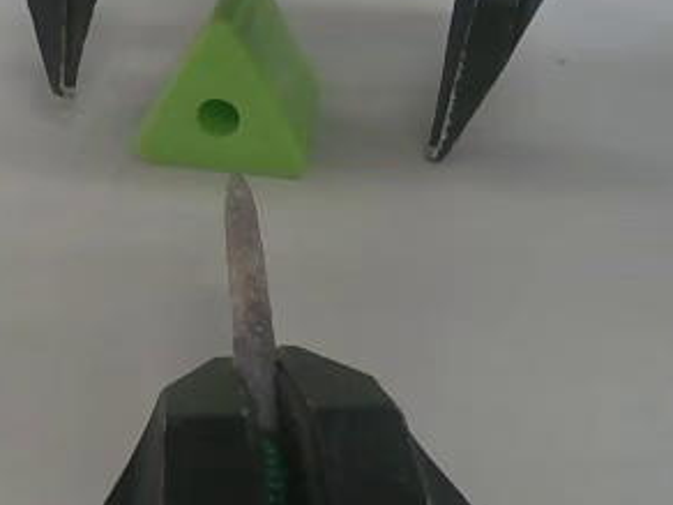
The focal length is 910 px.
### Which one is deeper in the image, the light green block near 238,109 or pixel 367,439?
the light green block near 238,109

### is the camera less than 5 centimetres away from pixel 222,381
no

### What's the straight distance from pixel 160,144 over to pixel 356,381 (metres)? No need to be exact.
about 0.10 metres

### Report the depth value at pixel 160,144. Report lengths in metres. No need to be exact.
about 0.17 metres

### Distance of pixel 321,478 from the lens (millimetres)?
about 70 millimetres

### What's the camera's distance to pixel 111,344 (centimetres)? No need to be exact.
about 14 centimetres

